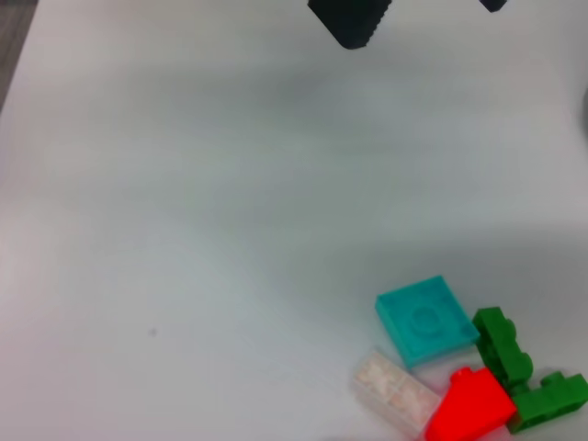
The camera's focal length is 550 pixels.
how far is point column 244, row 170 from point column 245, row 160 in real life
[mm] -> ~7 millimeters
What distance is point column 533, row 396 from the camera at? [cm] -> ~20.9 centimeters
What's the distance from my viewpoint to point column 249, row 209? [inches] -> ~11.0 inches
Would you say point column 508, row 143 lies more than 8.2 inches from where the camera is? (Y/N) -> Y
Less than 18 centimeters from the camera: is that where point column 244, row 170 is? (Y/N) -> N
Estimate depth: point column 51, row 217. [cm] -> ~27.3 centimeters
